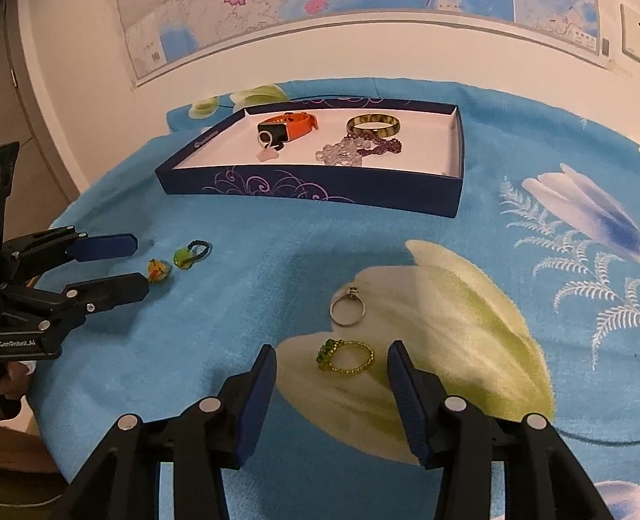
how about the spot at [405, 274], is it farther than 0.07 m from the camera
yes
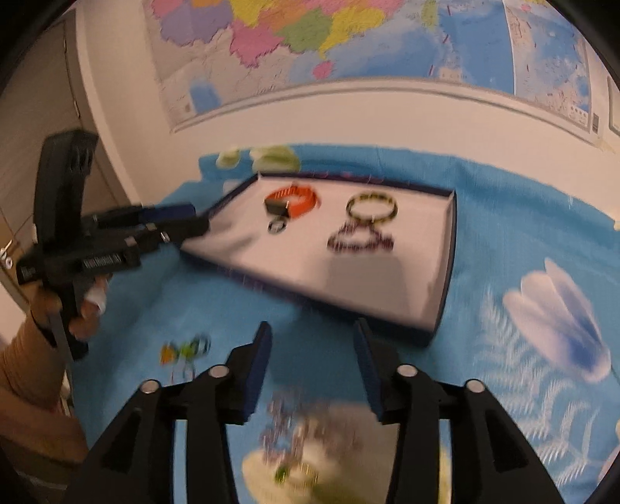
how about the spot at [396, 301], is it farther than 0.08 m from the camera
yes
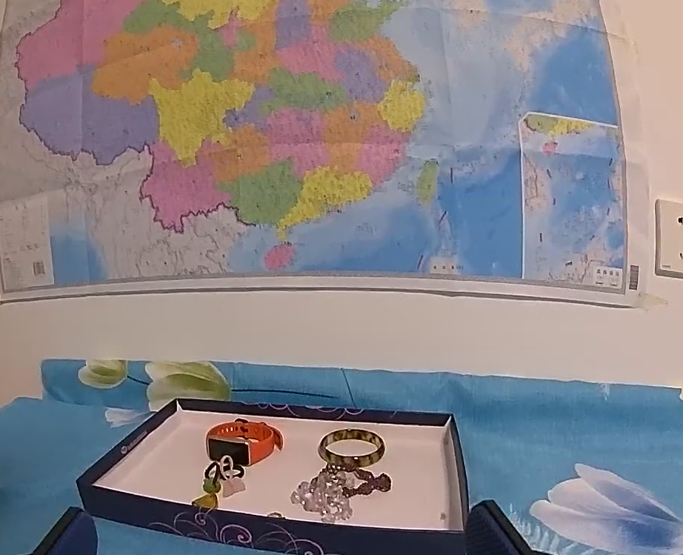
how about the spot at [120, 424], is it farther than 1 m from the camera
no
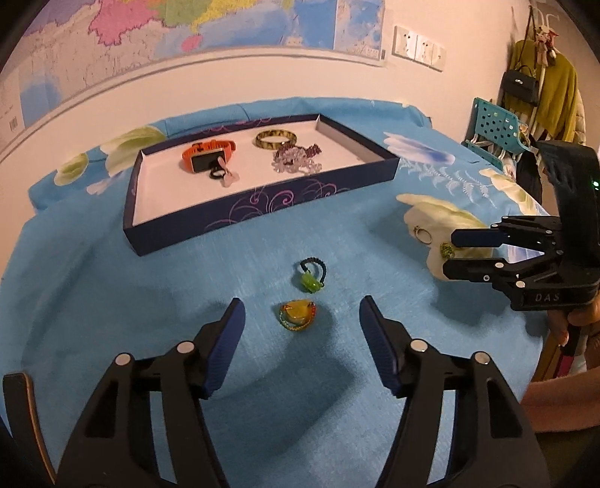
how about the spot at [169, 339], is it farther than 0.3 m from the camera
no
